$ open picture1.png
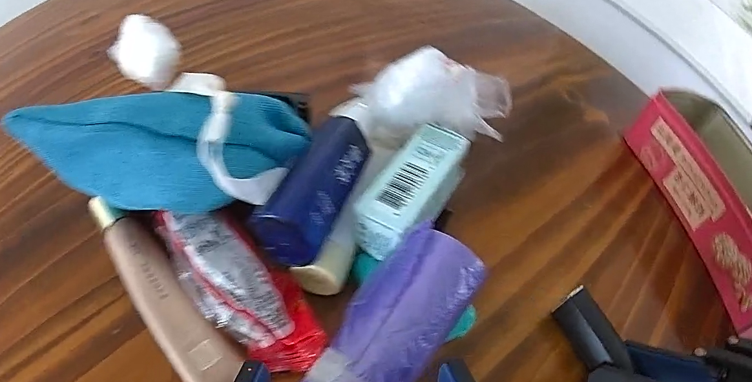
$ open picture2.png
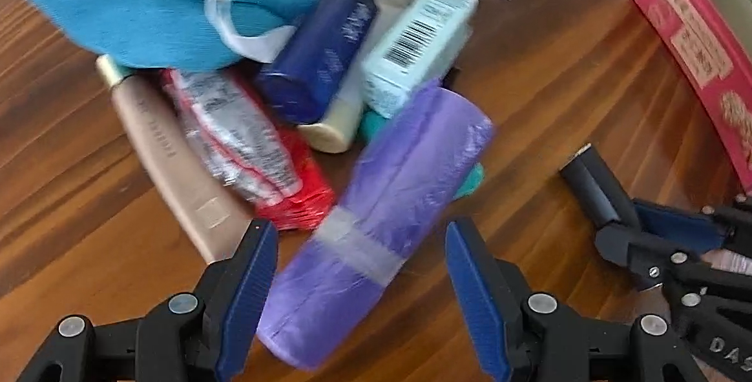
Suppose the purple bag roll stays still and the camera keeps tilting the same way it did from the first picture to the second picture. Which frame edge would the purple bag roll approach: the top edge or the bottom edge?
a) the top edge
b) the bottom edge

a)

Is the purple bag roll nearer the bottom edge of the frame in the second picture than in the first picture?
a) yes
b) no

b)

